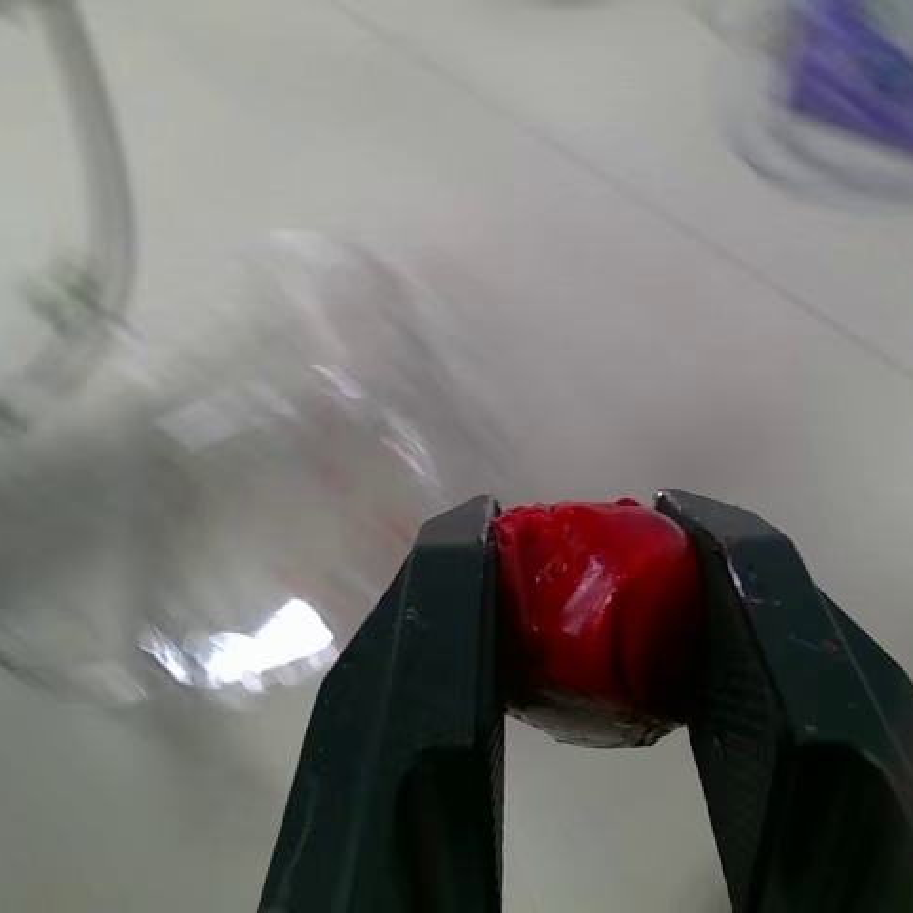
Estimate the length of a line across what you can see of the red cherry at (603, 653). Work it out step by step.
Real span ≈ 2.7 cm
Edges: (595, 502), (608, 745)
Span in pixels = √((608 − 595)² + (745 − 502)²) = 243 px
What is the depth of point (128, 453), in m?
0.32
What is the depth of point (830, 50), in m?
0.38
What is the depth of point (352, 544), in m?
0.29
